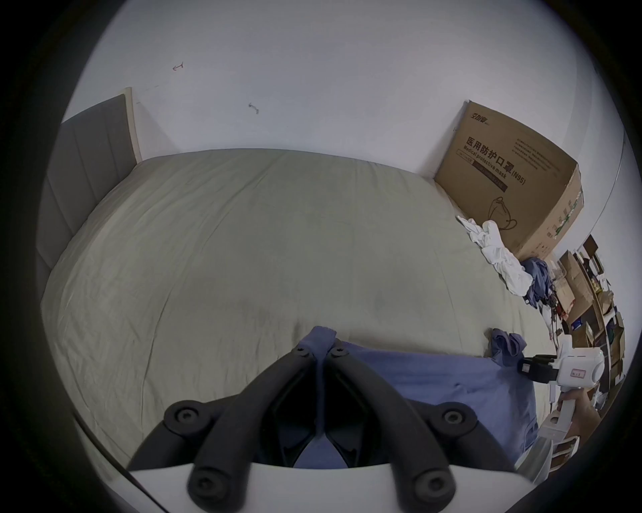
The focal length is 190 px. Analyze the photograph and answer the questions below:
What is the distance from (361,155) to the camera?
2.501 feet

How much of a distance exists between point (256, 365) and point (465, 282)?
1.532 ft

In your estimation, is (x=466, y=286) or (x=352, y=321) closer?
(x=352, y=321)

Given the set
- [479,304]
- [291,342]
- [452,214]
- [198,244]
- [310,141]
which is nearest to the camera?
[291,342]

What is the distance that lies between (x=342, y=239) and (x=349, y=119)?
0.586 meters

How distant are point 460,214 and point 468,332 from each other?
0.558m

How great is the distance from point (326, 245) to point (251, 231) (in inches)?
5.83

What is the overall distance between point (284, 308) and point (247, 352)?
8.2 centimetres

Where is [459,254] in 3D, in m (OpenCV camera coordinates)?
(0.387, -0.007, 0.439)

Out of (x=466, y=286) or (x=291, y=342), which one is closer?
(x=291, y=342)

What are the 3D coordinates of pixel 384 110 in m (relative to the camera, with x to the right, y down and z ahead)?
(0.262, -0.607, 0.604)

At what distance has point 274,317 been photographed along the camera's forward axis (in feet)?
0.816

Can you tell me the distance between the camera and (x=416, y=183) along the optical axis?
2.354 ft

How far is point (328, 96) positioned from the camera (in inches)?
21.79

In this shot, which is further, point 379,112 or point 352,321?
point 379,112

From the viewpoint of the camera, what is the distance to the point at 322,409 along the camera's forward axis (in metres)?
0.084

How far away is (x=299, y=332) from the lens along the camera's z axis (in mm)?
243

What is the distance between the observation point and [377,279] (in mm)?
327

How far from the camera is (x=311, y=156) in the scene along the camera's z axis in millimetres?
664

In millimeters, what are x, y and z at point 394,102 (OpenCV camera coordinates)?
(301, -639, 574)

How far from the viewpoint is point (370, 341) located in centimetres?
25.0

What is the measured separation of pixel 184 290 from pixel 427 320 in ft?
1.333

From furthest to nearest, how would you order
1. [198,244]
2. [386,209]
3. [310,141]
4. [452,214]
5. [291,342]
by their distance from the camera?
[310,141] > [452,214] > [386,209] > [198,244] > [291,342]
